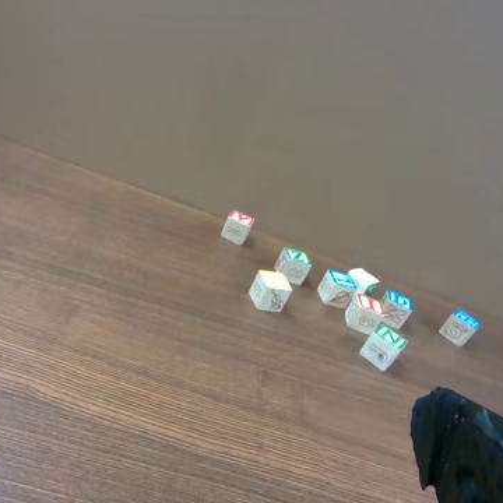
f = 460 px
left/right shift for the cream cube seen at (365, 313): 17.0 cm right
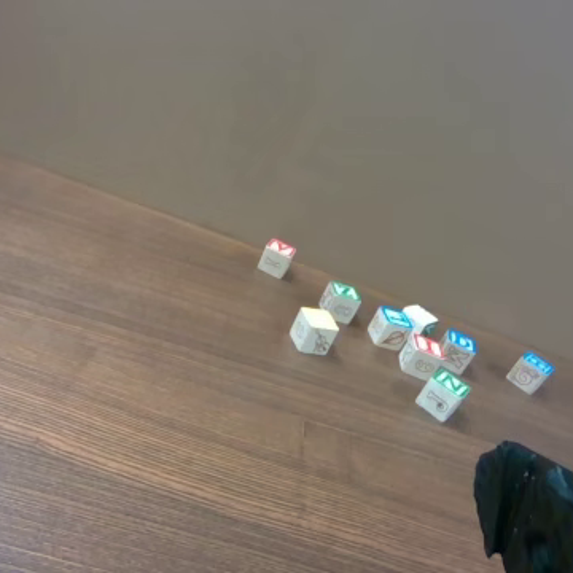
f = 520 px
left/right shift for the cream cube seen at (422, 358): 17.0 cm right
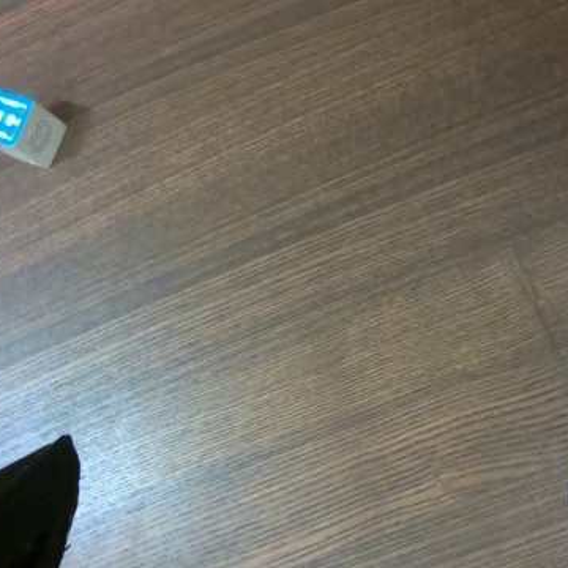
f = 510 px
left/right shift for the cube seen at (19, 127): 17.3 cm left
